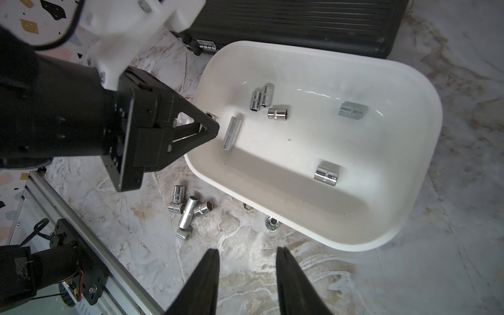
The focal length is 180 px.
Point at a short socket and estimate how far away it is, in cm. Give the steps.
Location: (205, 207)
Endpoints: (194, 213), (211, 204)
Span in pixels = √((211 - 194)² + (213 - 204)²) = 19 px
True span ≈ 3.0 cm
Depth = focal length × true span / span in pixels = 180 × 3.0 / 19 = 28.4 cm
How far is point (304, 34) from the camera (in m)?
0.189
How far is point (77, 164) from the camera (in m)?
0.423
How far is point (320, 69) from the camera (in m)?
0.195
